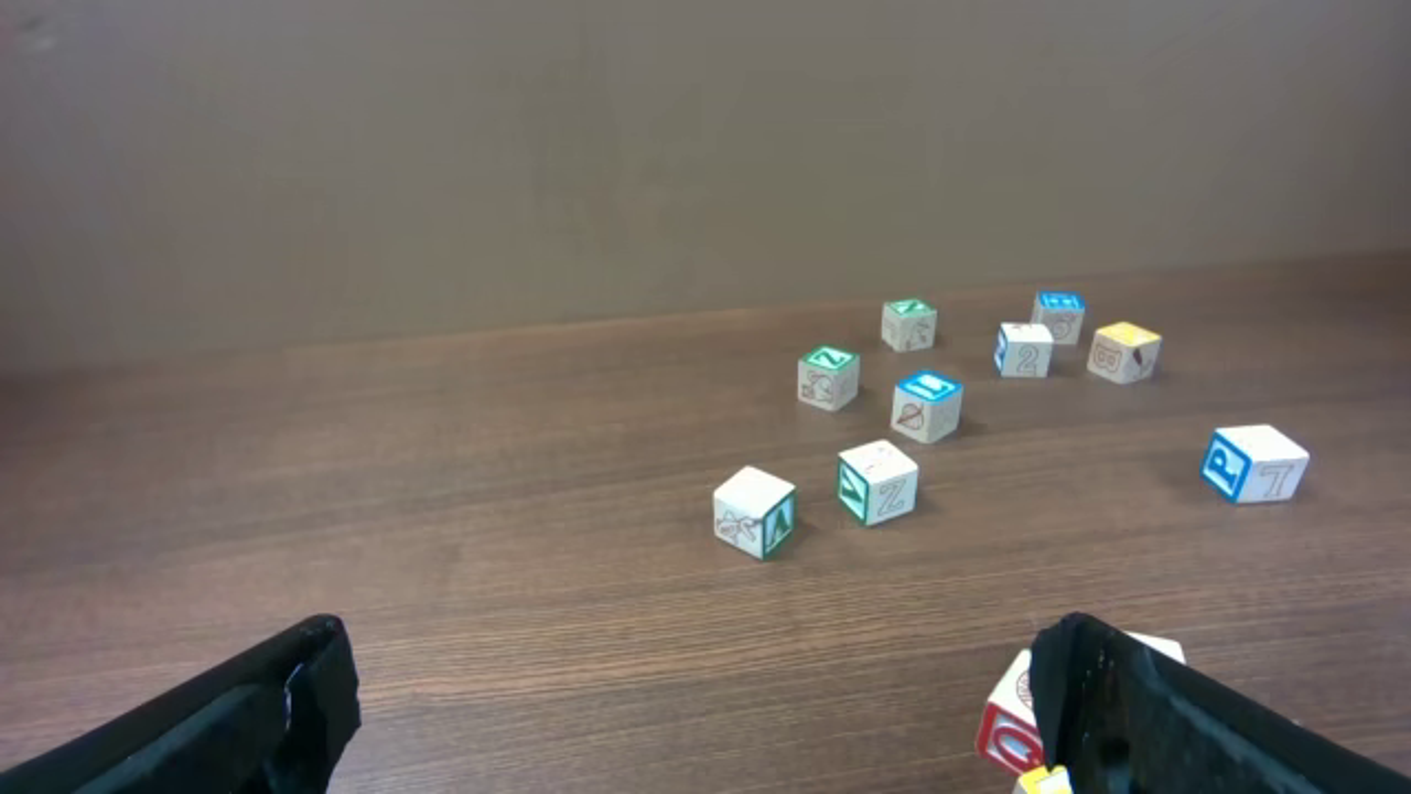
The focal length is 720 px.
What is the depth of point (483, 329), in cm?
61.2
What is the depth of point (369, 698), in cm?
29.0
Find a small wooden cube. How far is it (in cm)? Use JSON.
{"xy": [830, 367], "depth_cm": 46.1}
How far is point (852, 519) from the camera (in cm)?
37.4
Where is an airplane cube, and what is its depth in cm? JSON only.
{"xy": [874, 464], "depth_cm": 36.5}
